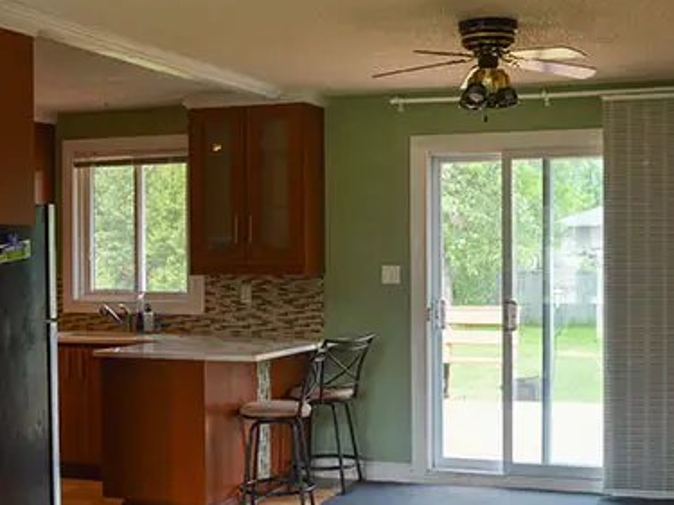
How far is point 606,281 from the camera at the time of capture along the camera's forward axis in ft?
22.7

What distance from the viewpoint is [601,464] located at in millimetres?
7014

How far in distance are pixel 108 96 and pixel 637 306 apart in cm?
341

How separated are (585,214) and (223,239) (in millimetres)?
2159

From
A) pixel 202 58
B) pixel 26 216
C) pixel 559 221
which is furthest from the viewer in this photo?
pixel 559 221

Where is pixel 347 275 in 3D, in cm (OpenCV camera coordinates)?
(7, 15, 752)

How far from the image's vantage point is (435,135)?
7314mm

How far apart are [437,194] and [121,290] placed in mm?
2328

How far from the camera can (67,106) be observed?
26.4 feet

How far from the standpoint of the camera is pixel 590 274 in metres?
7.07

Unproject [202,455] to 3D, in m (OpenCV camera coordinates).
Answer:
(-0.69, 1.04, 6.20)

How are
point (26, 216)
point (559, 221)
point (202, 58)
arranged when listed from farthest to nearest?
point (559, 221), point (202, 58), point (26, 216)

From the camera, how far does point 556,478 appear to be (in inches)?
279

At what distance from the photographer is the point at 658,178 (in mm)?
6819

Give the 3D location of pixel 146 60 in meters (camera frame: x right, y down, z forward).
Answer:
(-0.88, -0.89, 5.69)

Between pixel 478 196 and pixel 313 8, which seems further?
pixel 478 196

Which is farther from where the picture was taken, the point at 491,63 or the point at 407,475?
the point at 407,475

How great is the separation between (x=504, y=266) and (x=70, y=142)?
314cm

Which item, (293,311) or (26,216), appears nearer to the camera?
(26,216)

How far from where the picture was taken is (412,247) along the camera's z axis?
290 inches

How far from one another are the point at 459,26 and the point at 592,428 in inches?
117

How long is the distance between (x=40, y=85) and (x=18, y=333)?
2789 millimetres

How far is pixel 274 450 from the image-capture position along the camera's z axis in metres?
7.00
